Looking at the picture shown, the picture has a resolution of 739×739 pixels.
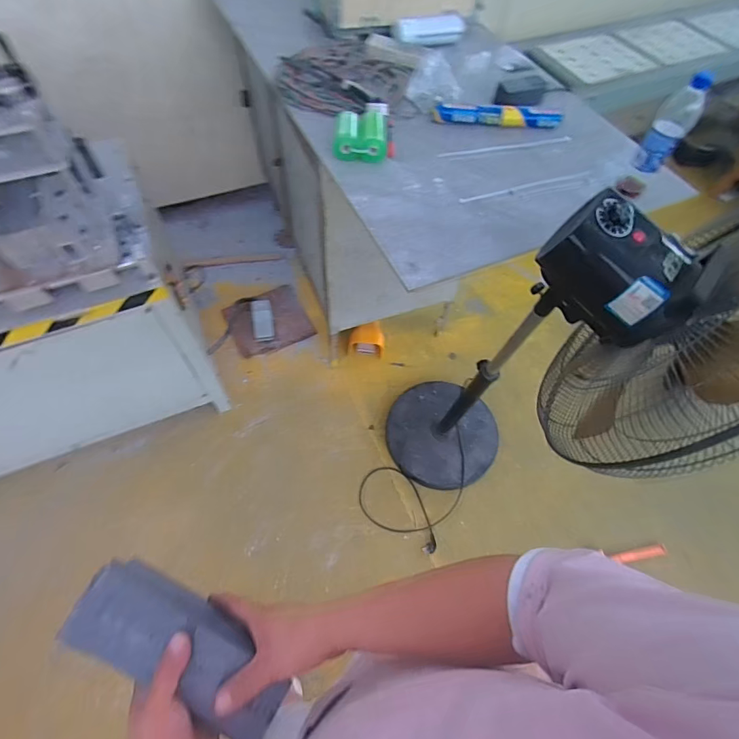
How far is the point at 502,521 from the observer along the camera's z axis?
146.9 cm

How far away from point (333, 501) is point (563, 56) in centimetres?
180.5

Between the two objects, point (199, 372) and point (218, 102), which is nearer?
point (199, 372)

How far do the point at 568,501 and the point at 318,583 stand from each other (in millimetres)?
902

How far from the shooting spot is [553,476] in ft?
4.89

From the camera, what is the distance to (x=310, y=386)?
5.470 ft

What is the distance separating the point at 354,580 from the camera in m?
1.36

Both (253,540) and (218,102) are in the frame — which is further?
(218,102)

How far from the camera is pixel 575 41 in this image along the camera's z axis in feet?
5.17

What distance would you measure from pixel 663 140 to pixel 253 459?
4.735 ft

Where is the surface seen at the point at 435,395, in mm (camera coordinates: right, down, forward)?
(262, 103, 1665)

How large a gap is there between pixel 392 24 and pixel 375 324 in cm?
98.4

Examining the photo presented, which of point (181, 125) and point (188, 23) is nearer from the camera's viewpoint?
point (188, 23)

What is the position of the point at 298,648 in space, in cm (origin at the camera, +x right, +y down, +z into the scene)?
(-7.1, 27.7, 41.6)

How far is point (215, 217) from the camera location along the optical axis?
2097 mm

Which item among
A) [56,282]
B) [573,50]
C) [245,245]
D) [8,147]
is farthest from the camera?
[245,245]

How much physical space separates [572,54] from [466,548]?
1809 millimetres

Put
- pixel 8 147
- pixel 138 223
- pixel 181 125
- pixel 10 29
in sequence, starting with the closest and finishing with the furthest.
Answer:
pixel 8 147 → pixel 138 223 → pixel 10 29 → pixel 181 125

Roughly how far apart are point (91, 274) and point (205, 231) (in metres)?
1.29

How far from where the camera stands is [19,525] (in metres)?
1.39

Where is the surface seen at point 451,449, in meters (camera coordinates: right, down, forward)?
(0.309, 0.299, 1.574)

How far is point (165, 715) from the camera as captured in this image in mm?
383

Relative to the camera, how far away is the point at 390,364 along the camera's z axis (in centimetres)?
180.8
